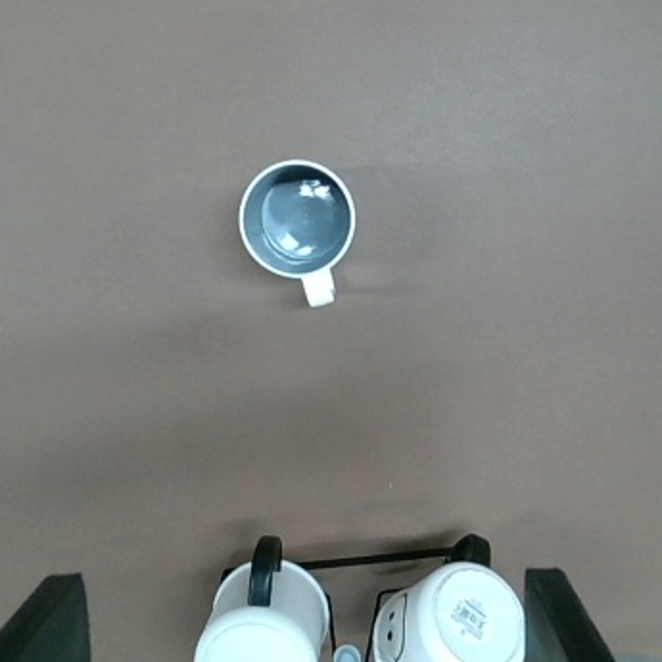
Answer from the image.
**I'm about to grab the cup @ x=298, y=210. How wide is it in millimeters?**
85 mm

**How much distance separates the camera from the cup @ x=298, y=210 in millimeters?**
594 mm

